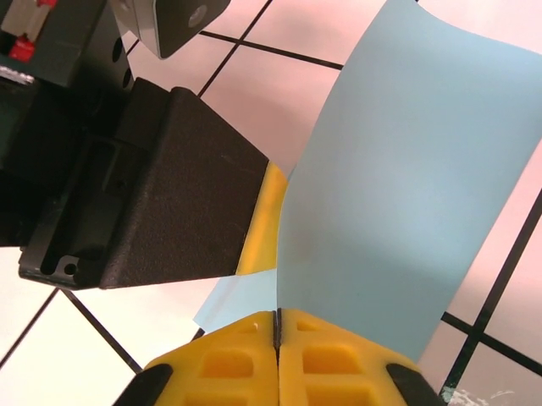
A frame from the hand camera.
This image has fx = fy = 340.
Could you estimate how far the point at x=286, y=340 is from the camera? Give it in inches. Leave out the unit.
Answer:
2.8
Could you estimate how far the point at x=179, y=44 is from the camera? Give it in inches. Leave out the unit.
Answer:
5.1
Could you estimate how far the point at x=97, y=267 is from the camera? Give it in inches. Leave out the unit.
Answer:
3.6
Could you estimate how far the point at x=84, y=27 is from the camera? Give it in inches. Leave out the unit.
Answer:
2.8
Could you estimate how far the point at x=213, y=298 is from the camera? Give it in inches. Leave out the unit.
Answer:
6.6
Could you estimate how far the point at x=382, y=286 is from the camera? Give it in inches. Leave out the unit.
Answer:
5.7
